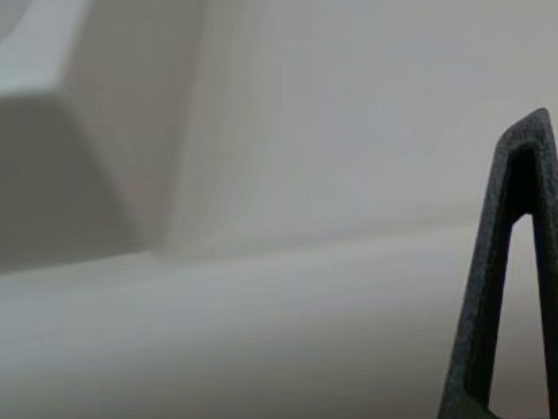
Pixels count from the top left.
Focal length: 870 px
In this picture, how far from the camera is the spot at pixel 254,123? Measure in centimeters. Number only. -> 26.5
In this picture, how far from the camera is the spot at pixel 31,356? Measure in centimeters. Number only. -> 21.8
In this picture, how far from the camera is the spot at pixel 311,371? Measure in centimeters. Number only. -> 20.4
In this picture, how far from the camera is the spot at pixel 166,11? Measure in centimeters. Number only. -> 28.0
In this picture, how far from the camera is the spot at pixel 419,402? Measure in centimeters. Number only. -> 20.3
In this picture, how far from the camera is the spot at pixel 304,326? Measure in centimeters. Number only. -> 20.4
